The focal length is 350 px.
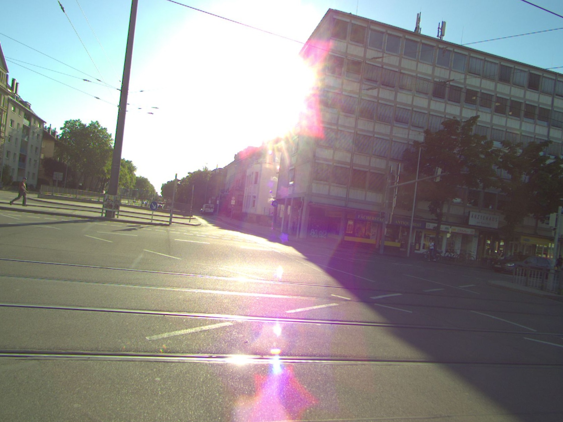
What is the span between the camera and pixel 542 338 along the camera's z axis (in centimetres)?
667

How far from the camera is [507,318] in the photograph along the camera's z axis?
799 cm

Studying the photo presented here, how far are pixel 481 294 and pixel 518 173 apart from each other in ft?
68.9

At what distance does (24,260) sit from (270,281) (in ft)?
17.7

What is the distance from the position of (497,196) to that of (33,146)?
86.5 meters

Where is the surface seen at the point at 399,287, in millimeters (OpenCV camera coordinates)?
(3519, 2204, 10415)

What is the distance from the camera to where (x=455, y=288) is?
12.0 m

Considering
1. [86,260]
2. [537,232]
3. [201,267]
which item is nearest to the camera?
[86,260]

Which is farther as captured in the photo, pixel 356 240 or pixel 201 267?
pixel 356 240

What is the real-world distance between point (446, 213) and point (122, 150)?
2923 centimetres

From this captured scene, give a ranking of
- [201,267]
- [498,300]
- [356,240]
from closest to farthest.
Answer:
[201,267] → [498,300] → [356,240]

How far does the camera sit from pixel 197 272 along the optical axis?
8.48 metres

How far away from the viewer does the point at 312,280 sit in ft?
31.3

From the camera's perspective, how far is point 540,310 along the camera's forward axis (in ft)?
32.0

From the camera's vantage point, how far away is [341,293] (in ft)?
27.4

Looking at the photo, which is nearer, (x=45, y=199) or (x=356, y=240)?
(x=356, y=240)

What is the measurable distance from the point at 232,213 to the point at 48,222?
50.0 metres

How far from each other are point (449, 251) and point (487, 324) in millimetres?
24861

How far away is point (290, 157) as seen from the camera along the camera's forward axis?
3809 centimetres

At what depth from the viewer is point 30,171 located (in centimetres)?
7464

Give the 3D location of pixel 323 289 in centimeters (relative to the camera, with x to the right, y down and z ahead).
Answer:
(104, 186, 853)

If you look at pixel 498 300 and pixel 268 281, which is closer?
pixel 268 281

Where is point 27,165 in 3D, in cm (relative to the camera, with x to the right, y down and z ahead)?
(-5435, -941, 7297)
